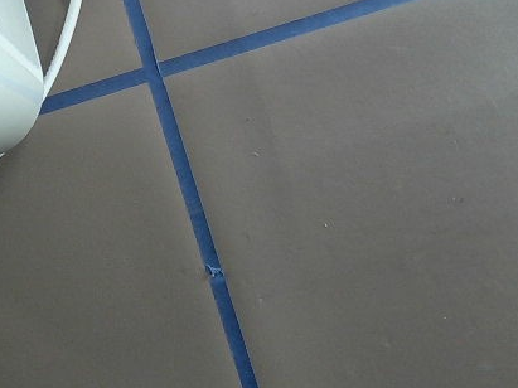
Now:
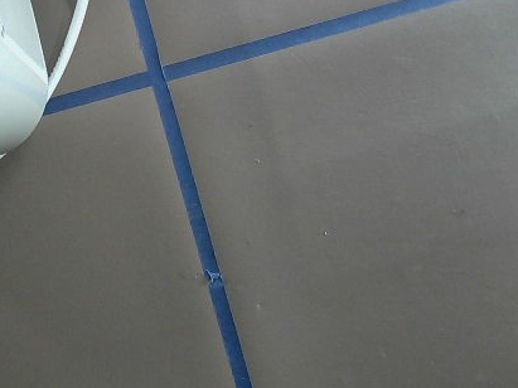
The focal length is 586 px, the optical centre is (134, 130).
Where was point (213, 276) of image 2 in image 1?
[214, 271]
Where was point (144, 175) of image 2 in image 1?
[142, 172]
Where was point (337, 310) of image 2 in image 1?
[338, 301]
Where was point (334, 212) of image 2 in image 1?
[333, 203]
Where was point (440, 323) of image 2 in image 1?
[442, 311]
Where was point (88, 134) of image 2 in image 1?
[85, 132]
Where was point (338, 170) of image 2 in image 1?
[336, 162]
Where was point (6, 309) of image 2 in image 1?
[8, 309]
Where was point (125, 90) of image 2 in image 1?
[121, 87]
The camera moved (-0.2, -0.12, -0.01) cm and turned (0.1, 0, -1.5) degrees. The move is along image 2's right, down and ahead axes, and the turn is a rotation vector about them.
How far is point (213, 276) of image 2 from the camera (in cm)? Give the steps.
In image 1: (214, 271)
Lens distortion: small
Corrected for the turn = (214, 271) rotated by (-0.1, 0, 1.5) degrees = (210, 274)
Parallax in x = 210 - 213 = -3 px, too small to triangulate
Depth ≈ 37.2 cm
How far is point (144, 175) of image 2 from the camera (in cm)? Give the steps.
In image 1: (142, 172)
Lens distortion: small
Corrected for the turn = (142, 172) rotated by (-0.1, 0, 1.5) degrees = (141, 173)
Parallax in x = 141 - 144 = -3 px, too small to triangulate
Depth ≈ 37.0 cm
